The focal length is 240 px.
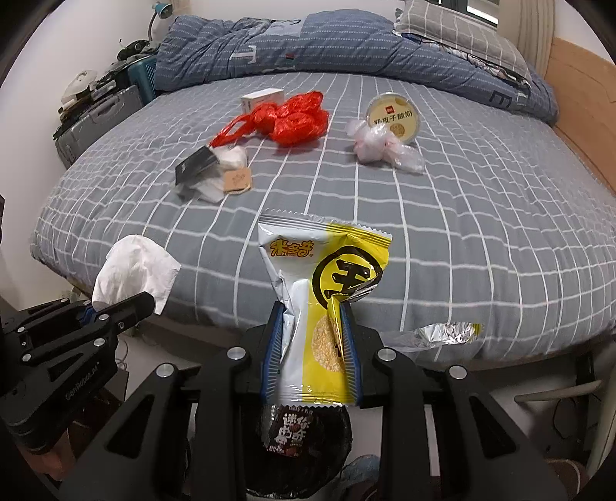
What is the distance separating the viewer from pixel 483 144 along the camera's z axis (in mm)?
366

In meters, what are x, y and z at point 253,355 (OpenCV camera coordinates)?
(-0.021, 0.037, 0.076)

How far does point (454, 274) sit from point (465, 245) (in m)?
0.038

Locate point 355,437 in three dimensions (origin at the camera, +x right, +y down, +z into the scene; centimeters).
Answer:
(11.1, 49.4, 48.3)

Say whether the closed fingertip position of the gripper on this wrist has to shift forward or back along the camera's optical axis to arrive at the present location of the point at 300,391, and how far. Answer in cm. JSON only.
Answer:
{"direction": "back", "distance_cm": 4.6}

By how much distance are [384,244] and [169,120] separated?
68.5 cm

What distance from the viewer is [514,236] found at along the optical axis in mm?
220

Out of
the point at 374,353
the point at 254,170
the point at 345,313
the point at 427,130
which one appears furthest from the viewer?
the point at 427,130

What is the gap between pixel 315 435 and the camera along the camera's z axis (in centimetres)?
40.3

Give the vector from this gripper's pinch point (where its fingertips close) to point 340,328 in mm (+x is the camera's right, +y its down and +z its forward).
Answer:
(11, -3, -30)

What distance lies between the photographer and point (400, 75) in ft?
2.284

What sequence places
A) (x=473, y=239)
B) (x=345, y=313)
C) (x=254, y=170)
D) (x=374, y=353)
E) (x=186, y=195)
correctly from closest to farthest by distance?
(x=374, y=353) → (x=345, y=313) → (x=473, y=239) → (x=186, y=195) → (x=254, y=170)

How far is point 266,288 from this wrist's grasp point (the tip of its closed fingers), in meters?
0.082

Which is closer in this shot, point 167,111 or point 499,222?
point 499,222

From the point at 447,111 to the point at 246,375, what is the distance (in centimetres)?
72.9

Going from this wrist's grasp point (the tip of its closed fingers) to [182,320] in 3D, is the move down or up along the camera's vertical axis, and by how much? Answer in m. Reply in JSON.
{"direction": "down", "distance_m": 0.037}

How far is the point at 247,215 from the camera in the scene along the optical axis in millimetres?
237

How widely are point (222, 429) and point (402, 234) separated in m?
0.210

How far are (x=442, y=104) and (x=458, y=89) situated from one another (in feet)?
0.919

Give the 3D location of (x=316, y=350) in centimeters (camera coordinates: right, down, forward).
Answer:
(0.1, 4.3, 9.8)

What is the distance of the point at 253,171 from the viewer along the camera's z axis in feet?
0.977

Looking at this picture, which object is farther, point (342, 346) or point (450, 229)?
point (450, 229)

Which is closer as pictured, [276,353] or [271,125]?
[276,353]

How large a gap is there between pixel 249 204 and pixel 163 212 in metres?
0.115

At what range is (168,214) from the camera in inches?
9.71

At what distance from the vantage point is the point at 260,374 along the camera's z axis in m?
0.068

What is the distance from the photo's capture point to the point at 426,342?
0.116 meters
